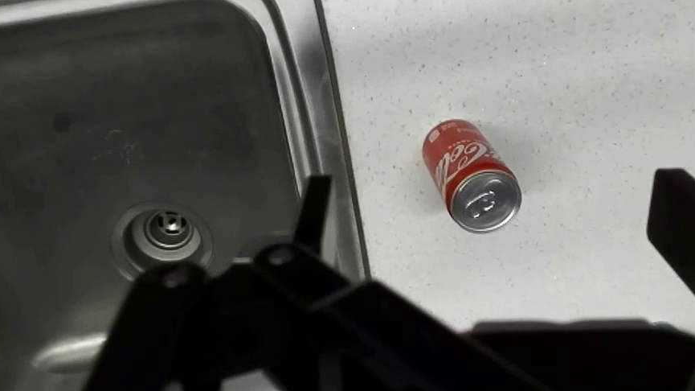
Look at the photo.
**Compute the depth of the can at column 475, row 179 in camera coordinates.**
42.7 cm

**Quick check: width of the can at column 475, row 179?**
5.3 cm

